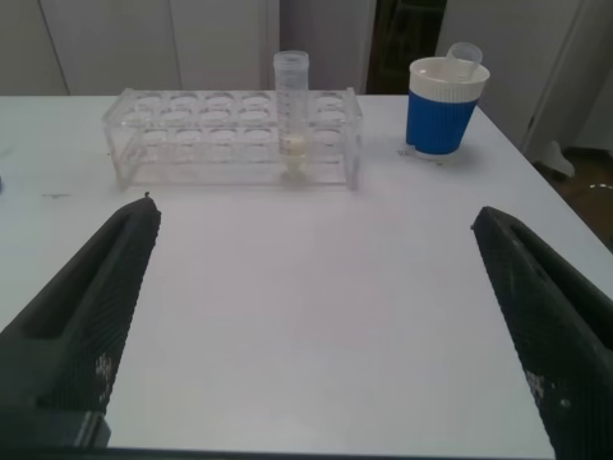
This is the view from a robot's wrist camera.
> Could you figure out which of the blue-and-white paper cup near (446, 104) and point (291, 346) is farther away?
the blue-and-white paper cup near (446, 104)
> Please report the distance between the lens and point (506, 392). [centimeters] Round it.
approximately 25 centimeters
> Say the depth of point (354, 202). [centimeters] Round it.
approximately 40 centimeters
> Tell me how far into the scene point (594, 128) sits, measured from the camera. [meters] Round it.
approximately 1.86 meters
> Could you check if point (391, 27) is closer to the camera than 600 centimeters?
yes
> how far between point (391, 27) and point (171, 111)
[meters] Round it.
approximately 2.75 meters
